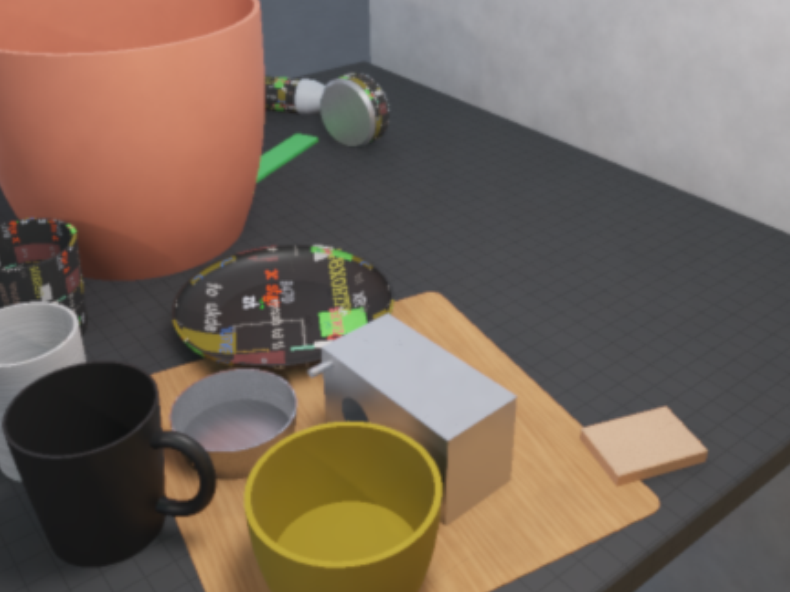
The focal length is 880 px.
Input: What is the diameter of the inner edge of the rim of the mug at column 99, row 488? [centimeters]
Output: 8 cm
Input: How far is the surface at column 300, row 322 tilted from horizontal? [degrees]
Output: 0 deg
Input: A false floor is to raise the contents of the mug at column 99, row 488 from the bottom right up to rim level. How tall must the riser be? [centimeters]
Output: 9 cm
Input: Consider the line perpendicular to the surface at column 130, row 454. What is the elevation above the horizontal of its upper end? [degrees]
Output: 3 deg
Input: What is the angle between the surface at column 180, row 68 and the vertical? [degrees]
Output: 0 deg
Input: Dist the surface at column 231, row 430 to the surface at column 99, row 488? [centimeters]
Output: 14 cm
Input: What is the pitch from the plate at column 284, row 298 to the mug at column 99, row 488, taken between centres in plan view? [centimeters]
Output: 23 cm
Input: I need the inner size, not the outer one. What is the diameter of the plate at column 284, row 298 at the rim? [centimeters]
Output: 18 cm
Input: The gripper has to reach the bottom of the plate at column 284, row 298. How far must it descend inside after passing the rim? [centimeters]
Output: 2 cm
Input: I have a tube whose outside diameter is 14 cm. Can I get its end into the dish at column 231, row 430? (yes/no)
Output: no
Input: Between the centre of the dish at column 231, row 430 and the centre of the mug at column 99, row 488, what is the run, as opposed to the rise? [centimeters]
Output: 10 cm
